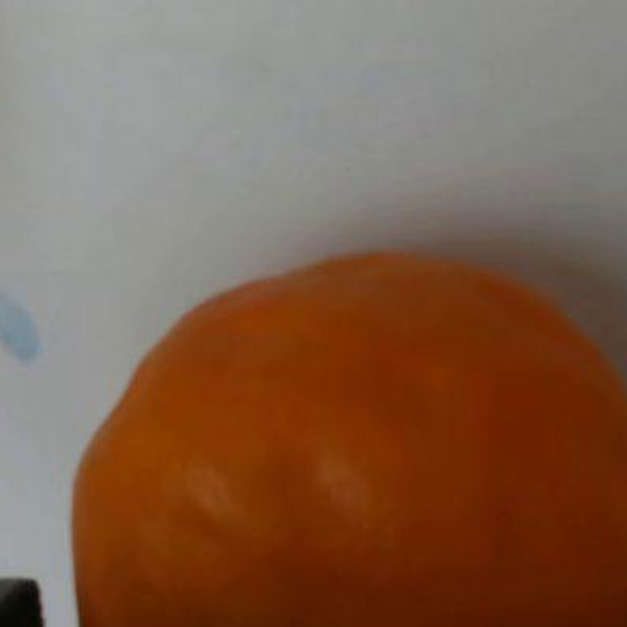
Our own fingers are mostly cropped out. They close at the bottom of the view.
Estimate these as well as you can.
Q1. From the wrist camera view, how far is the orange seen at column 376, row 503 from the fingertips (cm)? No need to be exact. Reply in plain English.
A1. Distance from the fingertips to the orange seen at column 376, row 503: 4 centimetres.

